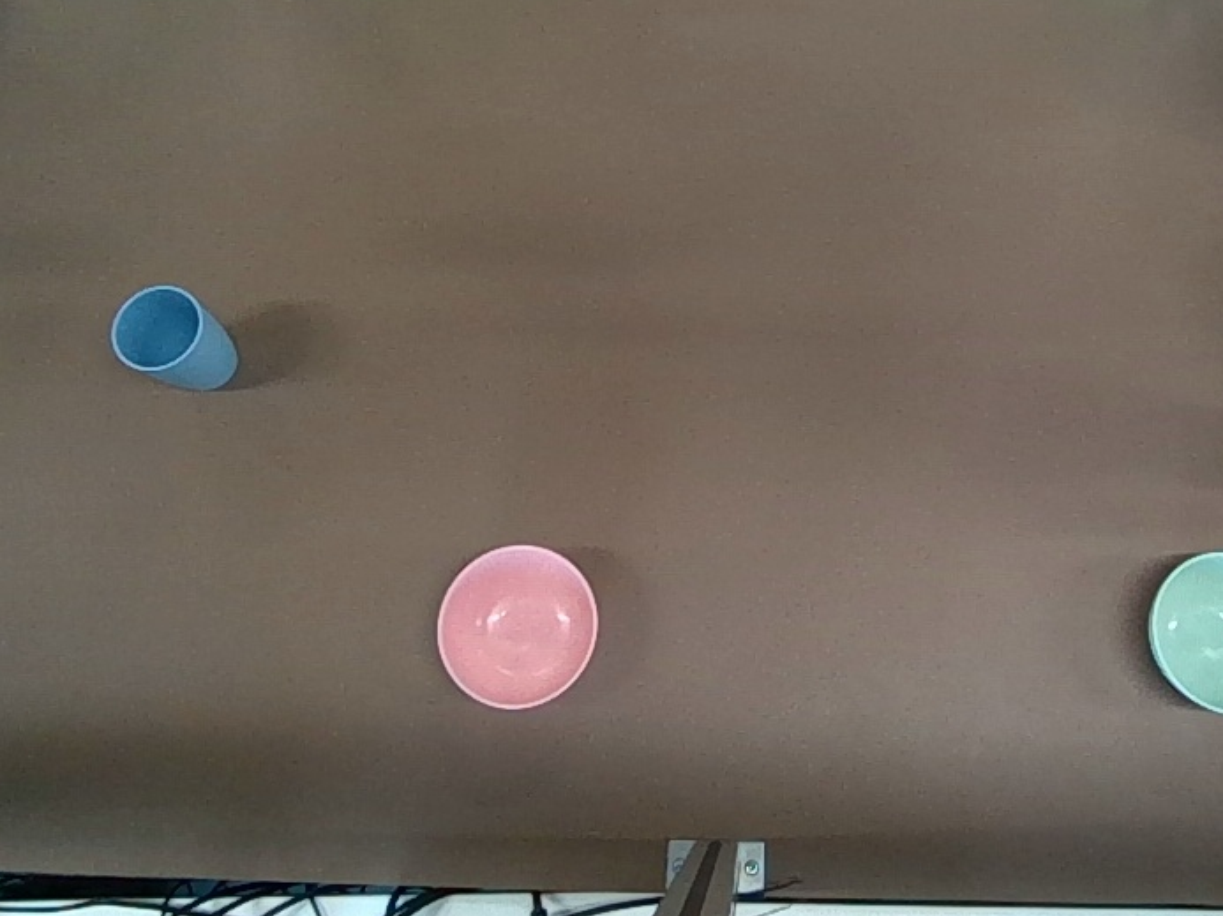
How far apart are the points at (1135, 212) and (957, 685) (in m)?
0.50
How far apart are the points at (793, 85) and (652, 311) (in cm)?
28.5
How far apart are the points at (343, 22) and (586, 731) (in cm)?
76.8
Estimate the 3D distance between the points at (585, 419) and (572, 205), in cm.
22.4
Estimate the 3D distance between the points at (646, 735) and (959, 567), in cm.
31.4
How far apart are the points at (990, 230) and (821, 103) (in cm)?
21.8
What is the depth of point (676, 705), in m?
1.00
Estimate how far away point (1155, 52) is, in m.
1.21
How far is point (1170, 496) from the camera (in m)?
1.06
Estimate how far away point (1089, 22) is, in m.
1.22
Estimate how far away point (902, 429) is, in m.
1.08
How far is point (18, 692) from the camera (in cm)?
100.2
